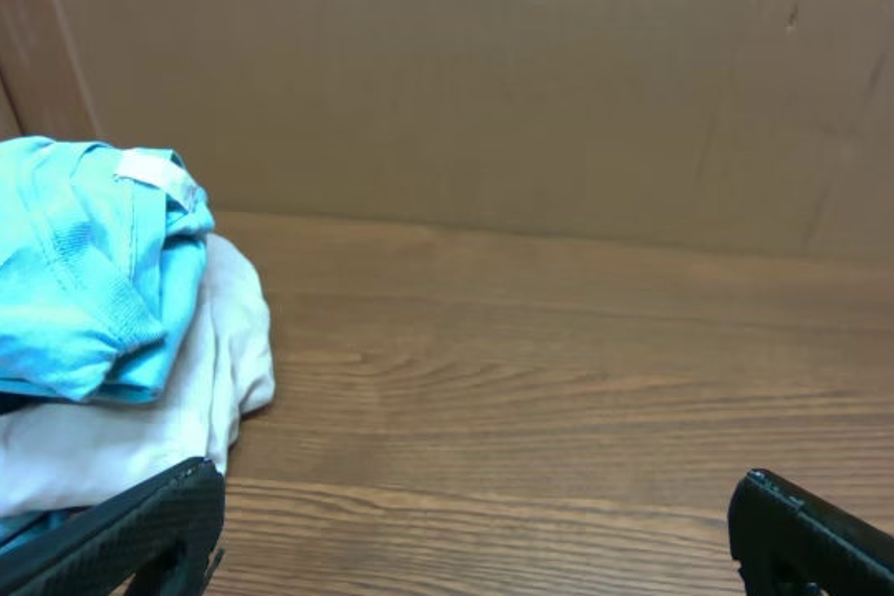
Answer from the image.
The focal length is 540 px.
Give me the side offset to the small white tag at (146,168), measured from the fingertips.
19.4 centimeters left
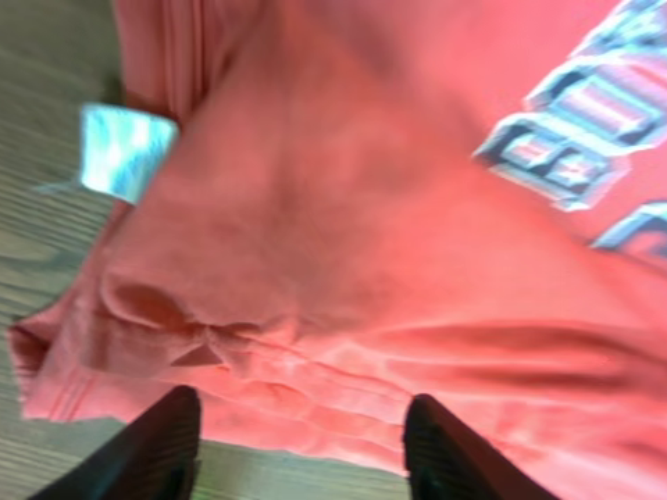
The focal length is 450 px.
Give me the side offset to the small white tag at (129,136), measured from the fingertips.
5.4 centimeters left
